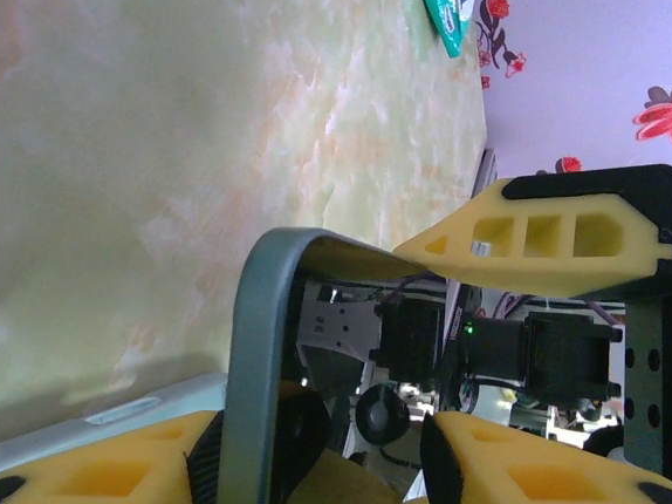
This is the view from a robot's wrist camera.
Tell me the distance between the spot at x=5, y=5 and the spot at x=128, y=100. [centimetres] Number only.
3.5
Work out which of the spot at x=70, y=252 and the spot at x=521, y=369 is closer to the camera.
spot at x=70, y=252
Looking at this photo, what's the depth of the spot at x=128, y=100, in centimetres? Number only.
13.0
Depth to the spot at x=155, y=48, please. [centimetres] Number only.
13.8
In this picture, how far from the camera is the spot at x=168, y=288, in centimetres? Number only.
14.5
Estimate how far from the lens the spot at x=5, y=5 is. [centimetres] Number only.
10.1
